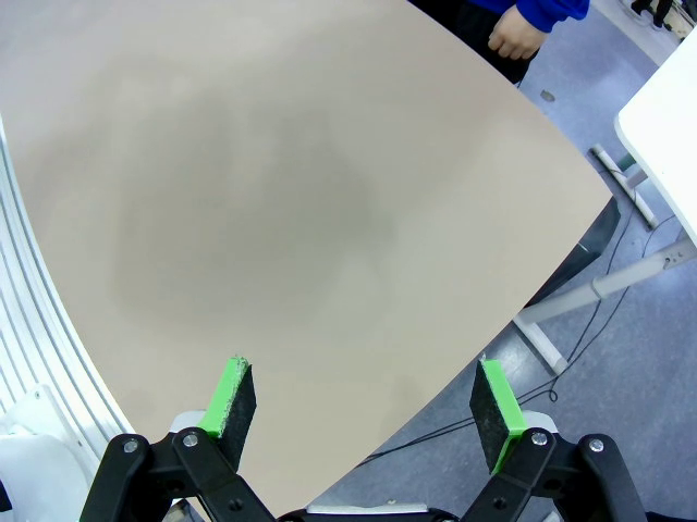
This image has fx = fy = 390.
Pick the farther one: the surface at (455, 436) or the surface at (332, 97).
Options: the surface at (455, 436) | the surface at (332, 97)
the surface at (455, 436)
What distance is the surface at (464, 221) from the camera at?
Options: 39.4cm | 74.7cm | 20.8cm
39.4cm
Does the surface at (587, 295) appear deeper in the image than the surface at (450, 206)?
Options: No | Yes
Yes
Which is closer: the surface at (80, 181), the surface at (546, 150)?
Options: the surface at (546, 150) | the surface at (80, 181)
the surface at (80, 181)
